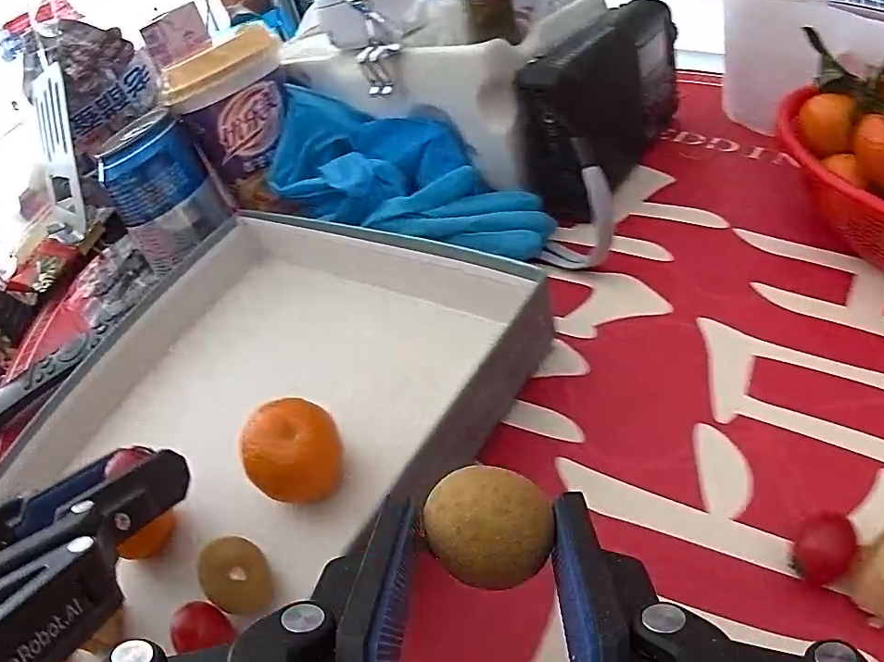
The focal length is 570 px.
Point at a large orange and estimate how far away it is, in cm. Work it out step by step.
Location: (291, 438)
Endpoints: (291, 397), (291, 503)
Size in the image = 503 - 397 = 106 px
True size ≈ 3.7 cm
Distance from the camera = focal length * true size / size in the image = 570 * 3.7 / 106 = 19.9 cm
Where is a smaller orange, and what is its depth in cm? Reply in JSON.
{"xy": [827, 120], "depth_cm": 22.6}
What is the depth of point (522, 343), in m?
0.206
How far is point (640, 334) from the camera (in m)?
0.231
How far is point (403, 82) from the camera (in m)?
0.275
